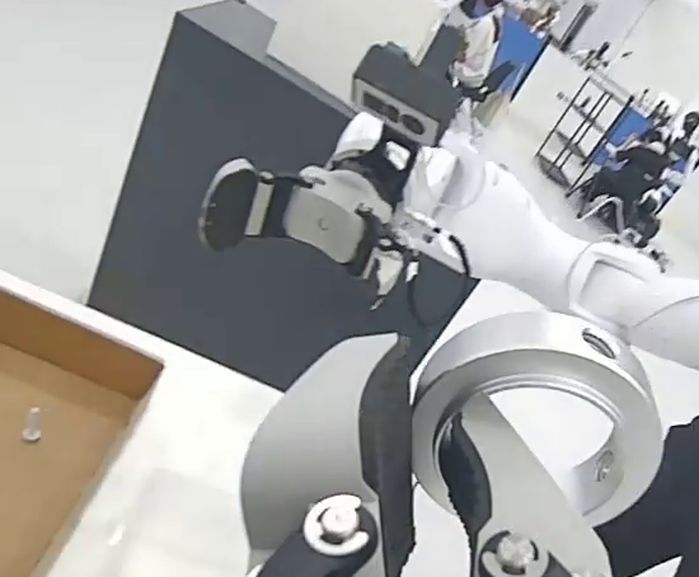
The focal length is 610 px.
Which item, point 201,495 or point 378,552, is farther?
point 201,495

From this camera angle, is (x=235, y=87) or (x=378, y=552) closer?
(x=378, y=552)

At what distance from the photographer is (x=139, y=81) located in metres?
3.36

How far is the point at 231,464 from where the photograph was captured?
689 millimetres

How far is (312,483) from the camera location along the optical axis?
94mm

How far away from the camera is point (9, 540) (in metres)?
0.51

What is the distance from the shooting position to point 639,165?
5422mm

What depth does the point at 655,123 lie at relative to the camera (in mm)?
5869

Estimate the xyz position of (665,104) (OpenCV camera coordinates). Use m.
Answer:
(3.007, -1.773, 5.808)

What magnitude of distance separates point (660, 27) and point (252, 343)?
677.7 centimetres

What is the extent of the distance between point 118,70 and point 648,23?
563.8 cm

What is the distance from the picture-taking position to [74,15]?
3.58 meters

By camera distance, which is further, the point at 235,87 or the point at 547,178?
the point at 547,178

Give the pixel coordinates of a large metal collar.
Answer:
(538, 413)

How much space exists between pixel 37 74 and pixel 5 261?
132.0 centimetres

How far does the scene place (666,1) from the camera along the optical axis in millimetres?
6493

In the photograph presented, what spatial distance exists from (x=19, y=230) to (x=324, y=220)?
6.126ft

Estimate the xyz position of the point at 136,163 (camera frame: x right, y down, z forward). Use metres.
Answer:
(-0.420, -0.243, 1.319)
